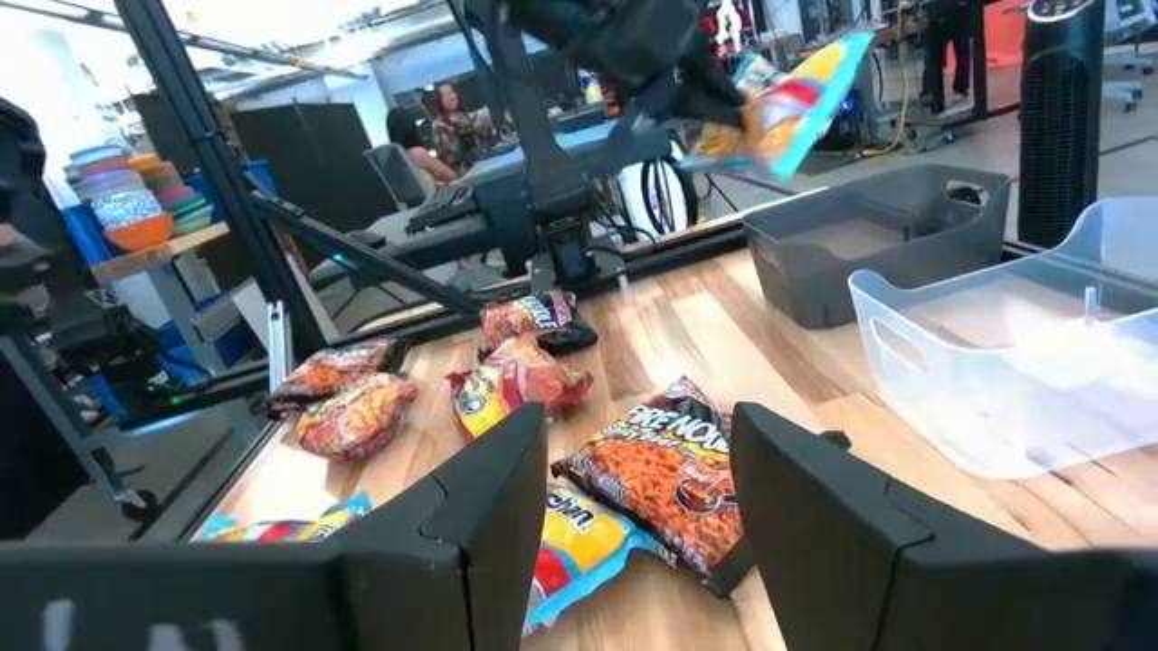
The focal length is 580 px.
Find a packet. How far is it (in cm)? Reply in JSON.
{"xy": [520, 377], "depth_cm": 48.5}
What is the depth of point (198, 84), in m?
0.676
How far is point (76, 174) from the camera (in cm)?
232.3
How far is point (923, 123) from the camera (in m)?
4.355
